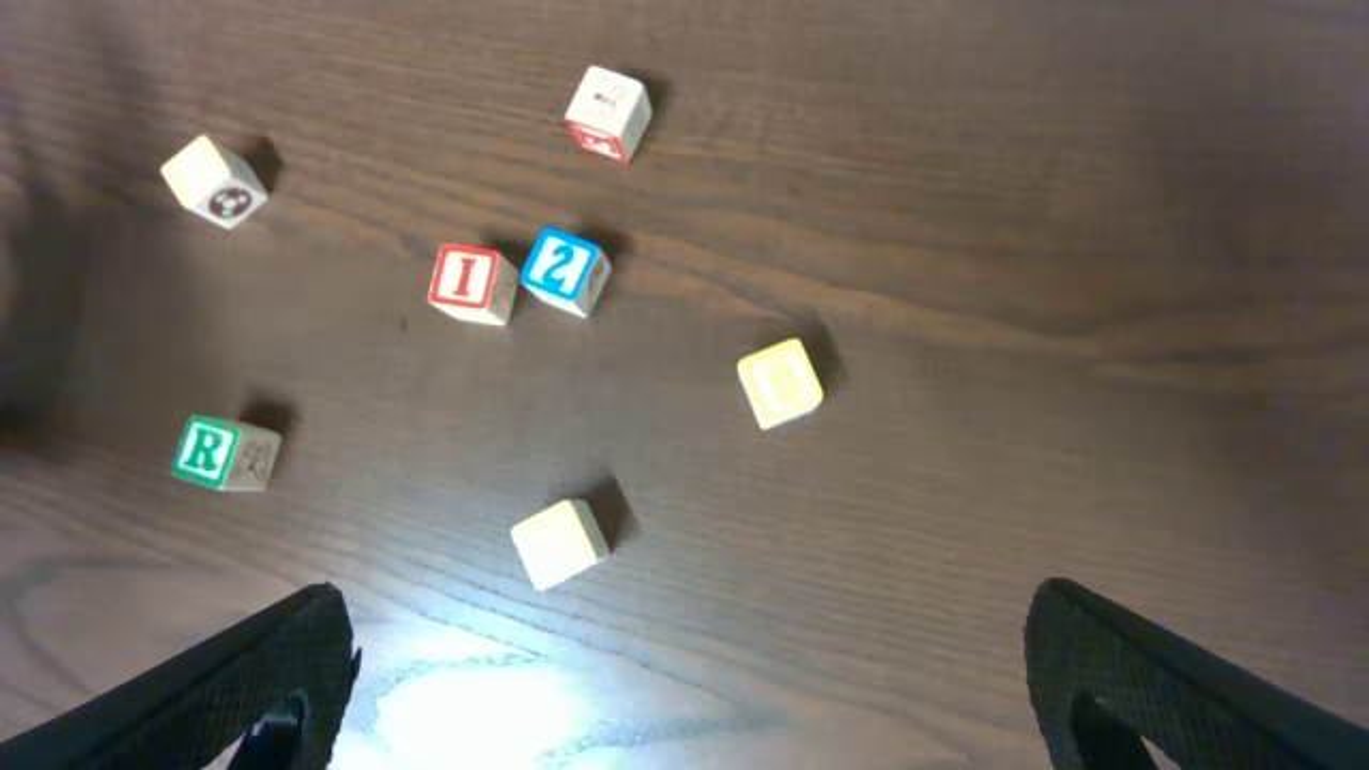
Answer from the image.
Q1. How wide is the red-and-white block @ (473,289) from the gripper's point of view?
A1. roughly 0.040 meters

